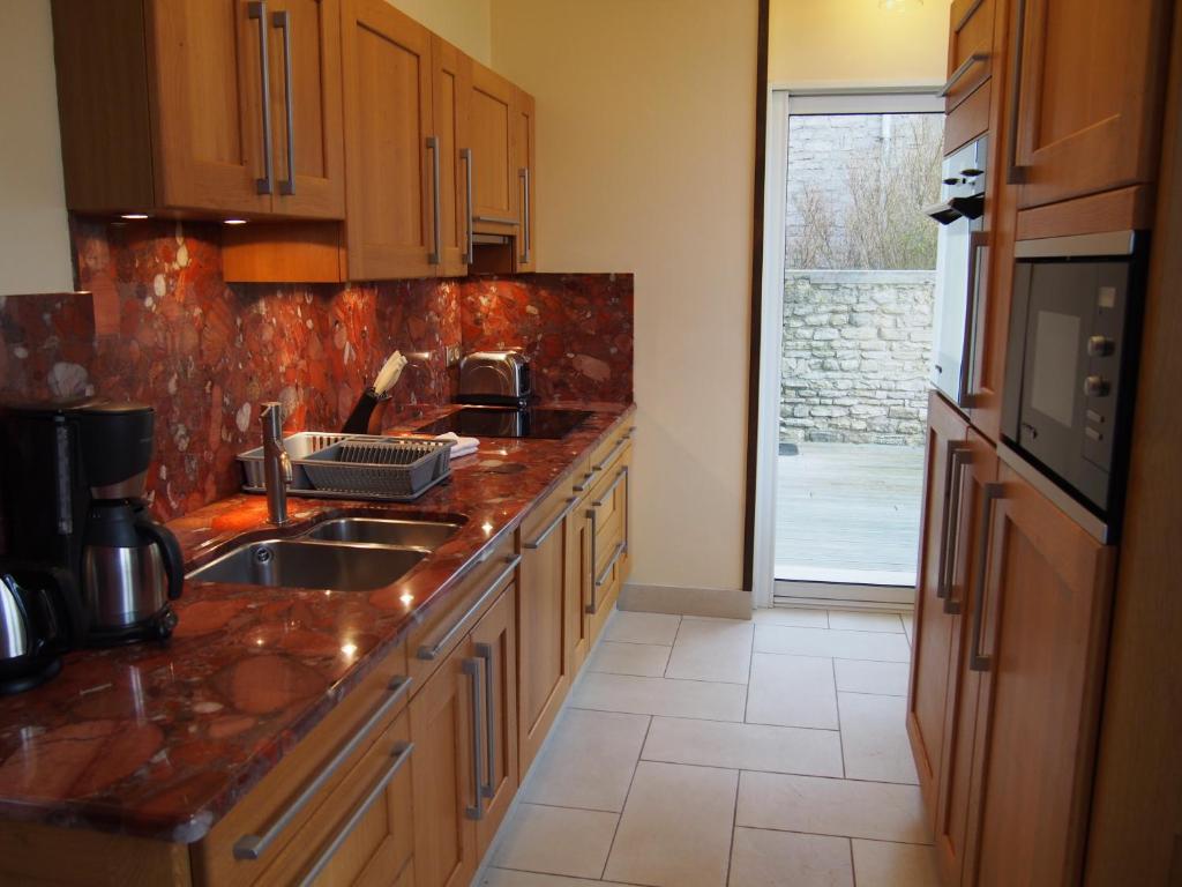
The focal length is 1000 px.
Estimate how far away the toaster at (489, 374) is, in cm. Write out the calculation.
Edges: (457, 378), (532, 378)
Actual size: about 28.8 cm
Size in the image = 532 - 457 = 75 px
Depth = focal length * actual size / size in the image = 1000 * 28.8 / 75 = 384.0 cm
